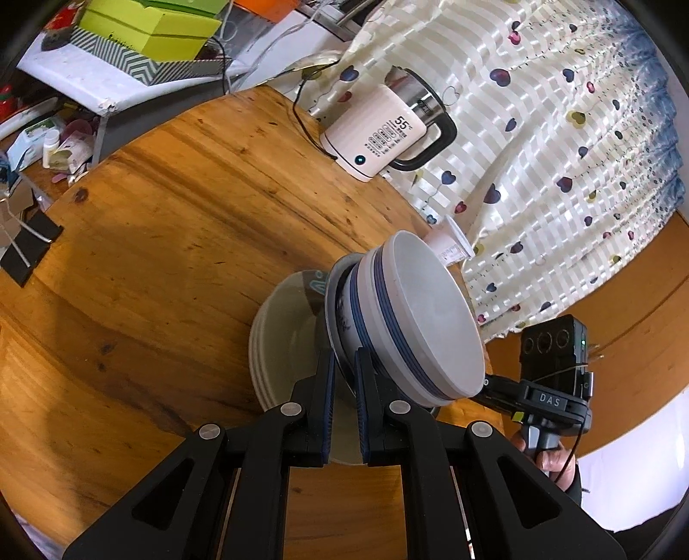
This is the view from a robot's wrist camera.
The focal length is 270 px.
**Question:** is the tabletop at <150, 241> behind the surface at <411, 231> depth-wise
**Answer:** no

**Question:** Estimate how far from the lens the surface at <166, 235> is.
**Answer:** Around 15.9 centimetres.

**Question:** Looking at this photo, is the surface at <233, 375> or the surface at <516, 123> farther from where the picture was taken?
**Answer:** Probably the surface at <516, 123>.

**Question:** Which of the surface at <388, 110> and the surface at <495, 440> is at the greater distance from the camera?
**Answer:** It would be the surface at <388, 110>.

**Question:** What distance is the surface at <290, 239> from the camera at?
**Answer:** I'd say 25.8 centimetres.

